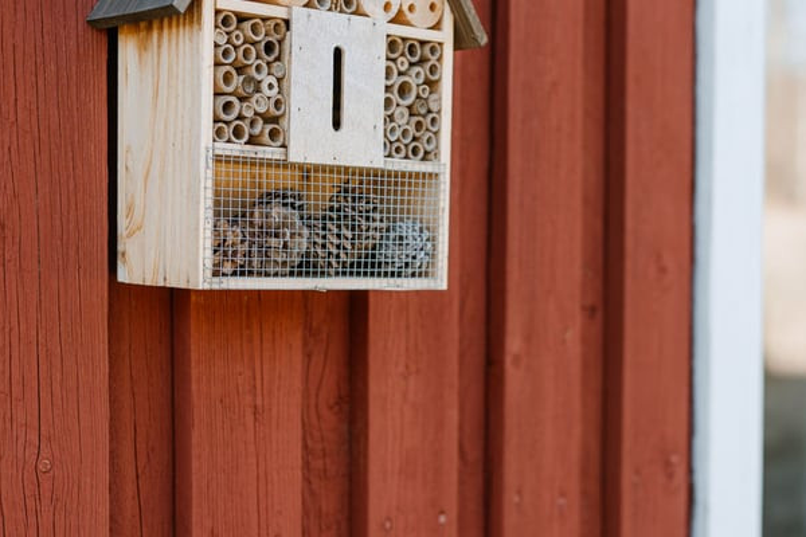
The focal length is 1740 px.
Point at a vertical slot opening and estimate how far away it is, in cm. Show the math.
Position in the image: (337, 87)
Endpoints: (336, 130), (337, 46)
Span in pixels = sqrt((337 - 336)^2 + (130 - 46)^2) = 84 px
Actual span: about 6.8 cm
Depth = focal length * actual span / span in pixels = 1740 * 6.8 / 84 = 140.9 cm
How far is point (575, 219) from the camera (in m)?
1.736
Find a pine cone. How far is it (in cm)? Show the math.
Position in the image: (277, 232)
Endpoints: (269, 274), (284, 189)
Span in pixels = sqrt((284 - 269)^2 + (274 - 189)^2) = 86 px
Actual span: about 6.8 cm
Depth = focal length * actual span / span in pixels = 1740 * 6.8 / 86 = 137.6 cm
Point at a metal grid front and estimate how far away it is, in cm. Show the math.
Position in the image: (320, 223)
Endpoints: (207, 218), (443, 231)
Span in pixels = sqrt((443 - 207)^2 + (231 - 218)^2) = 236 px
Actual span: about 19.1 cm
Depth = focal length * actual span / span in pixels = 1740 * 19.1 / 236 = 140.8 cm
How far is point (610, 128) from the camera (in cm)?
178.7
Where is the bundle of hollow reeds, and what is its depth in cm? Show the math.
Position in the image: (250, 79)
Endpoints: (247, 16), (253, 144)
Span in pixels = sqrt((253 - 247)^2 + (144 - 16)^2) = 128 px
Actual span: about 10.0 cm
Depth = focal length * actual span / span in pixels = 1740 * 10.0 / 128 = 135.9 cm
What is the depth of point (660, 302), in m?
1.820
